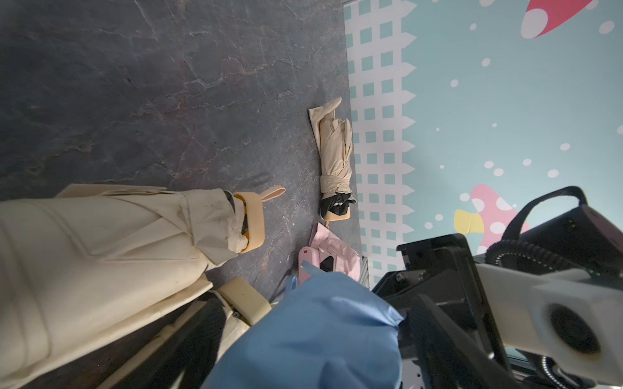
How much approach distance remains between the fingertips and the strapped beige umbrella at (332, 130)?
Answer:
12.7 in
Does the end effector need a leftward or rightward shift to align with the strapped beige umbrella at (332, 130)?
Answer:
Right
